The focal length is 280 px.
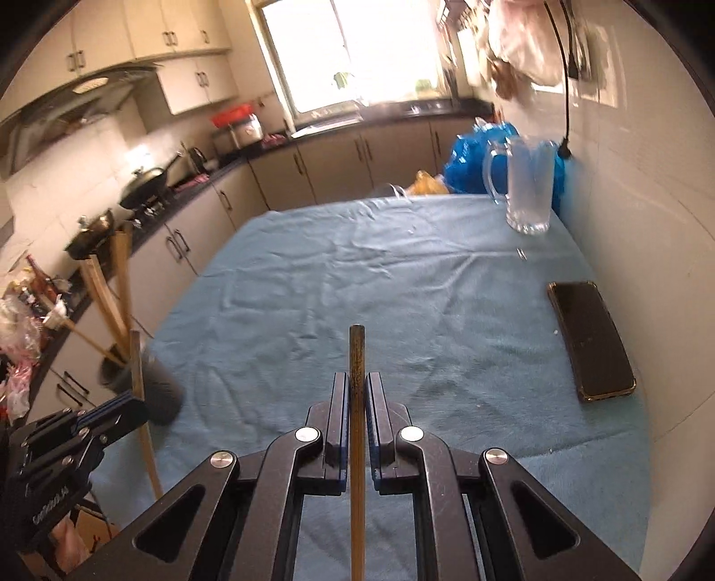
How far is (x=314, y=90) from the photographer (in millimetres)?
1566

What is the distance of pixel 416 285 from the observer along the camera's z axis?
34.6 cm

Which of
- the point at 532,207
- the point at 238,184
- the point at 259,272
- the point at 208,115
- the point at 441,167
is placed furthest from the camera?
the point at 208,115

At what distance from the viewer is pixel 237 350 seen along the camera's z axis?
13.30 inches

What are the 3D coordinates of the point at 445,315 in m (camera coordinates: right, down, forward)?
(0.106, 0.008, 0.302)

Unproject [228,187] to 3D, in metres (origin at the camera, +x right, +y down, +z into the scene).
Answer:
(-0.697, -0.678, 1.325)

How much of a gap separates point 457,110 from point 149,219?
1608 mm

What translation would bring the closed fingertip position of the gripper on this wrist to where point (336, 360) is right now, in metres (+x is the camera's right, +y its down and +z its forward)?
(-0.019, 0.020, 0.164)

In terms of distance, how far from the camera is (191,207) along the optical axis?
1095 millimetres

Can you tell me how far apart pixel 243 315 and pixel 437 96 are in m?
1.875

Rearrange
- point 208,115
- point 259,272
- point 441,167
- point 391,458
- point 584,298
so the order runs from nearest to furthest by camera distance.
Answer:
point 391,458
point 584,298
point 259,272
point 441,167
point 208,115

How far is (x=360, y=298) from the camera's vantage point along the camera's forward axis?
1.159 feet

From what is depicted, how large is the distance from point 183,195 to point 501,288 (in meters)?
1.411

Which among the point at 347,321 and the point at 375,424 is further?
the point at 347,321

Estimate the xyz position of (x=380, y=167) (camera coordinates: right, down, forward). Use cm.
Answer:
(15.3, -76.8, 135.1)

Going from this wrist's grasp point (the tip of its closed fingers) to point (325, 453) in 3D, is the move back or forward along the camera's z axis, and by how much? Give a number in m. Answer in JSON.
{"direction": "back", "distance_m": 0.053}

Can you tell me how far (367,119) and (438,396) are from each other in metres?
1.451

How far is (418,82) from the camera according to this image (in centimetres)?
133.8

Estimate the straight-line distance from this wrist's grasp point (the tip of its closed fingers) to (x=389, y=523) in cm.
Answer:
14.0

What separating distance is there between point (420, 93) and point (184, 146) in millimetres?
1711

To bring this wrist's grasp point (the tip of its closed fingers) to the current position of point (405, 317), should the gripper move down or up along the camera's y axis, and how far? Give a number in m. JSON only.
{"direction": "up", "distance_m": 0.026}

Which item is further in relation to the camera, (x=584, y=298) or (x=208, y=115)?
(x=208, y=115)

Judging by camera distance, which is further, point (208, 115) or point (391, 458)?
point (208, 115)

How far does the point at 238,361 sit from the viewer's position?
1.060 feet

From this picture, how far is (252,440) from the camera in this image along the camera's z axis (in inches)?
9.58

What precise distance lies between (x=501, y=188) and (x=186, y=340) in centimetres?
75.2

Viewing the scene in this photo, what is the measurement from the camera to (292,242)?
0.507 meters
